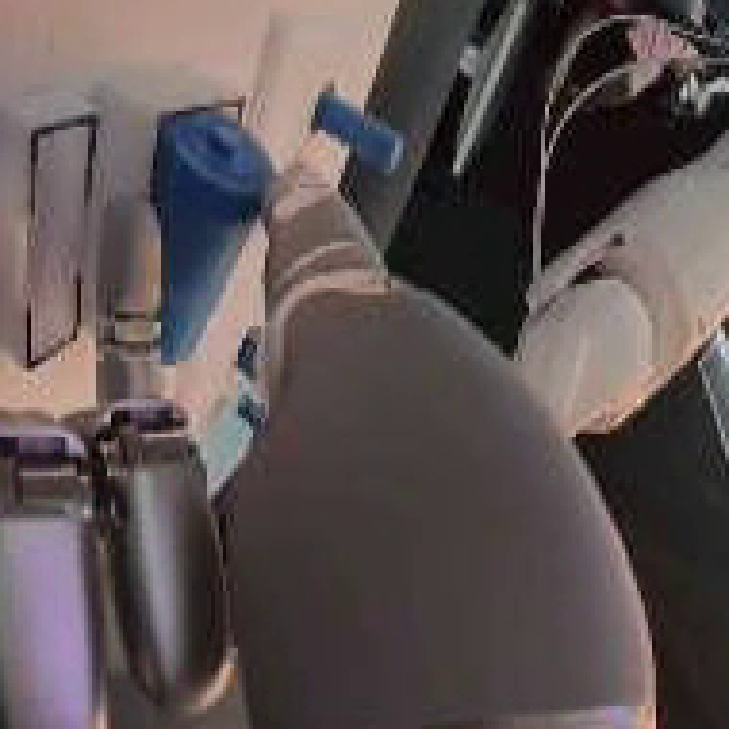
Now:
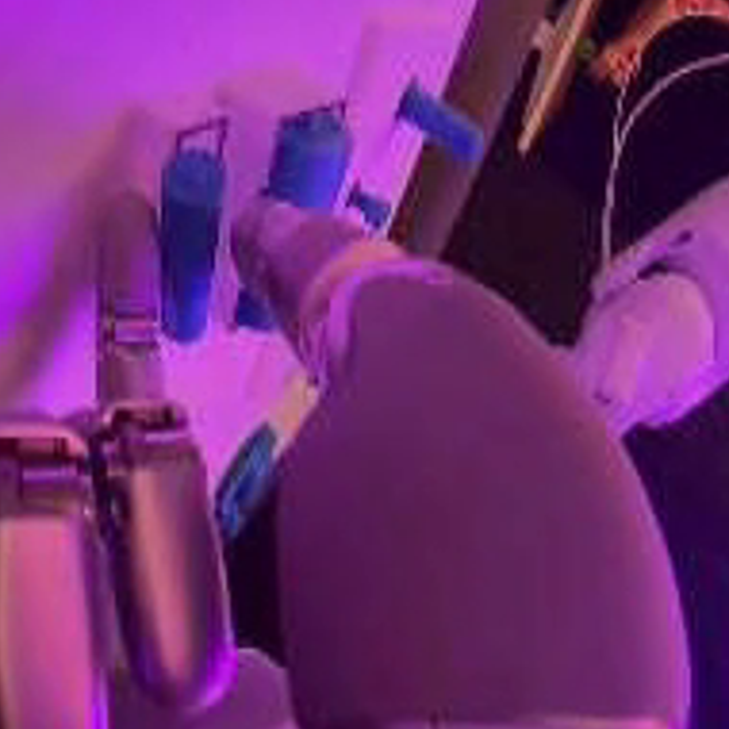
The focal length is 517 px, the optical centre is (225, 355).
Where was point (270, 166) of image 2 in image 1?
[152, 170]
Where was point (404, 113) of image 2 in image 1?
[321, 122]
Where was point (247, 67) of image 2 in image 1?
[137, 63]
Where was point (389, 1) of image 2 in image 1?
[299, 3]
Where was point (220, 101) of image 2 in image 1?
[103, 97]
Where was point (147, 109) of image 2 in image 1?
[20, 105]
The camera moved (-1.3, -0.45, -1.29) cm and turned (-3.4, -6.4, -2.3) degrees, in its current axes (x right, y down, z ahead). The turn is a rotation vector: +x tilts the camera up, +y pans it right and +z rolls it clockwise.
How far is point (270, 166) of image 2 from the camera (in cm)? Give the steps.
Match in image 1: (152, 170)
Lens distortion: too large to triangulate
Depth by eye ≈ 14.2 cm
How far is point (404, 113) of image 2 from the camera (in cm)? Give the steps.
Match in image 1: (321, 122)
Lens distortion: too large to triangulate
Depth by eye ≈ 23.7 cm
